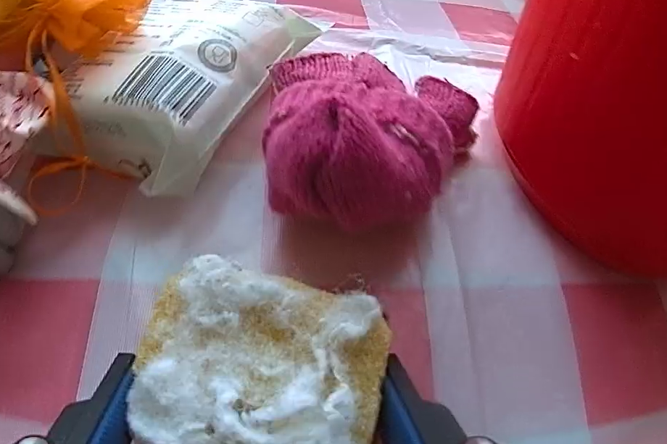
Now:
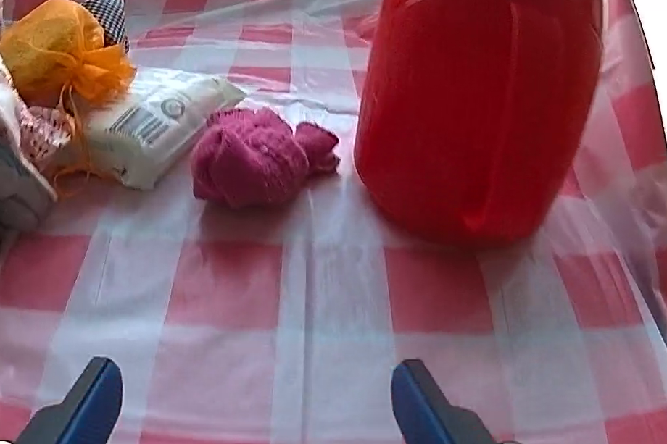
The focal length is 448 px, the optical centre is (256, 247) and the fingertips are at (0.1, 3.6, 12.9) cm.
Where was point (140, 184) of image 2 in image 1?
[172, 191]
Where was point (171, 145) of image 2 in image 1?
[220, 119]
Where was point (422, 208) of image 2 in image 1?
[624, 220]
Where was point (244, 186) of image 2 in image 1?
[375, 197]
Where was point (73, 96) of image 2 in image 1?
[50, 48]
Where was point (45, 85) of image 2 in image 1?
[7, 34]
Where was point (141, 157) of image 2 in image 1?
[173, 143]
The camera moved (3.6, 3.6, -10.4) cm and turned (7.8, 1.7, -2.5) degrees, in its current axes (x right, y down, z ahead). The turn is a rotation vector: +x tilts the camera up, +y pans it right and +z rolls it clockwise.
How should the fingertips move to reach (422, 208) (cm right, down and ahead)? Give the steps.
Match in image 1: (624, 220)
Lens distortion: too large to triangulate
Depth by eye ≈ 22.6 cm
Right of the camera ≈ 8.8 cm
Down from the camera ≈ -2.1 cm
From the fingertips = (right, down, depth) - fingertips = (8.8, -2.1, 22.6) - (0.1, 3.6, 12.9) = (8.7, -5.7, 9.7) cm
Would the fingertips close on that exact spot? no
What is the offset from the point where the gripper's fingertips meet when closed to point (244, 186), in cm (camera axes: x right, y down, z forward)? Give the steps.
Match in image 1: (375, 197)
Lens distortion: small
With the camera's turn undone = (375, 197) rotated by (-7.8, -1.7, 2.5) degrees = (361, 263)
Parallax in x = 361 - 244 = 117 px
Pixels from centre = 361 - 256 = 105 px
Depth = (focal length · move right - pixels from centre · move ahead) / parallax = (448 · 3.6 - 105 · (-10.4)) / 117 = (1612.8 - (-1092)) / 117 = 2704.8 / 117 = 23.1 cm
Right of the camera = (x - centre x) · depth / focal length = (244 - 256) · 23.1 / 448 = -0.6 cm
Down from the camera = (y - centre y) · depth / focal length = (186 - 247) · 23.1 / 448 = -3.1 cm
From the fingertips = (right, down, depth) - fingertips = (-0.6, -3.1, 23.1) - (0.1, 3.6, 12.9) = (-0.7, -6.7, 10.2) cm
Would the fingertips close on that exact spot? no
